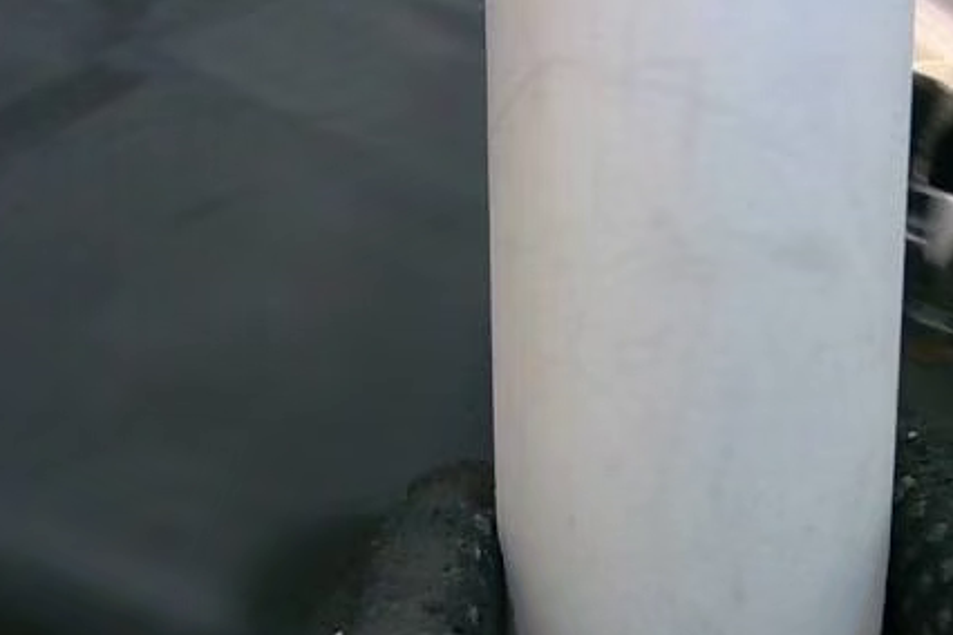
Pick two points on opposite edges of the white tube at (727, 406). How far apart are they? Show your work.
Physical size ≈ 3.2 cm
Endpoints: (495, 406), (895, 406)
Apparent size = 895 - 495 = 400 px
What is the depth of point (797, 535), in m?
0.07
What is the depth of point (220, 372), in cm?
19.5
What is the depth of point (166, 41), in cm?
27.4
